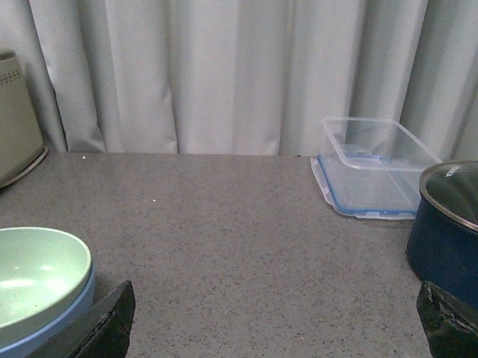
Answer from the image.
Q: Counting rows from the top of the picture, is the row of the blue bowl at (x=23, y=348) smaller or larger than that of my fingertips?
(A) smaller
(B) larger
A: B
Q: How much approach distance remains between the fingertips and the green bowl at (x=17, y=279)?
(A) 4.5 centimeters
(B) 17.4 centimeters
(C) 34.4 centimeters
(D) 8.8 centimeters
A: B
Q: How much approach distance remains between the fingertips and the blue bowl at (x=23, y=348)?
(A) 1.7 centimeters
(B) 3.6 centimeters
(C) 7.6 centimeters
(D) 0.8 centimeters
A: C
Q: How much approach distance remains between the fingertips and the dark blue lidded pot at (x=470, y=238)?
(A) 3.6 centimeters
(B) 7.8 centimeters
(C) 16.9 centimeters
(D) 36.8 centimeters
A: C
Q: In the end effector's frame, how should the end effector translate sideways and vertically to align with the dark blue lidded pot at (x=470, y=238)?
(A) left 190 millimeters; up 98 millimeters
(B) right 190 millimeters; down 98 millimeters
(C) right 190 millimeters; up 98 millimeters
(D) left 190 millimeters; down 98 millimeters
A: B
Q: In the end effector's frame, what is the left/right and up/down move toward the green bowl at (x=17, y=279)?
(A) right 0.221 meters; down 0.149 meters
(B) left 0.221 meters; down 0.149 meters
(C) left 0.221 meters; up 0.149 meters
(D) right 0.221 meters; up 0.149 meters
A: B
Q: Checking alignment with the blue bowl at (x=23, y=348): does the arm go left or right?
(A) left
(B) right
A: A
